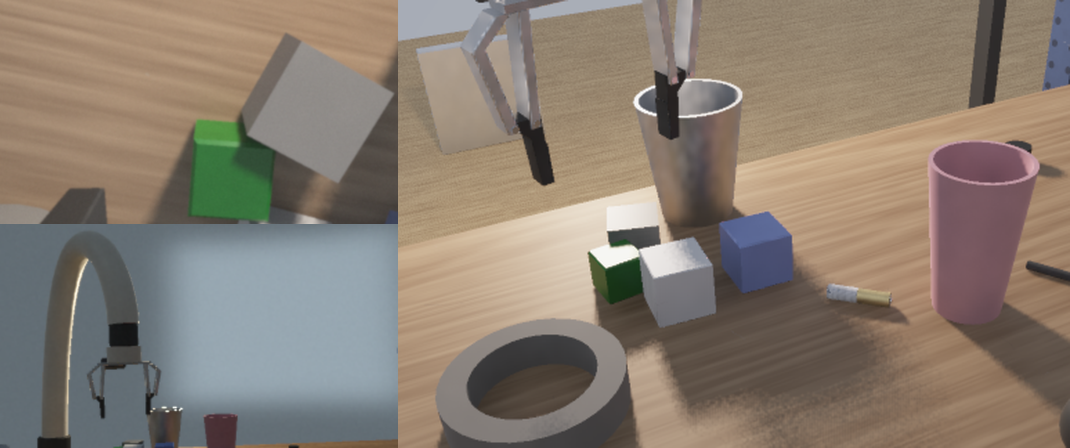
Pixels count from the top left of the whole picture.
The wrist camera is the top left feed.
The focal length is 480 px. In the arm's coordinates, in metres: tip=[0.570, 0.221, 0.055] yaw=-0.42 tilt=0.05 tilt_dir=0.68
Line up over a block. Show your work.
Block: pixel (312, 107)
Where the gripper would land: (273, 140)
Error right in the image: about 0.014 m
Error up in the image: about 0.012 m
Image right, in the arm's axes = (cos(yaw), sin(yaw)) = (cos(-0.42), sin(-0.42)) = (0.913, -0.408)
Image up, in the arm's axes = (-sin(yaw), cos(yaw)) = (0.408, 0.913)
Move = error right * image right + error up * image up = 0.014 * (0.913, -0.408) + 0.012 * (0.408, 0.913) = (0.018, 0.005) m
Goal = tip + move = (0.570, 0.221) + (0.018, 0.005) = (0.588, 0.226) m
Length of the move = sqrt(0.018^2 + 0.005^2) = 0.019 m
Lined up already (within 0.02 m)? 0.019 < 0.02, so yes
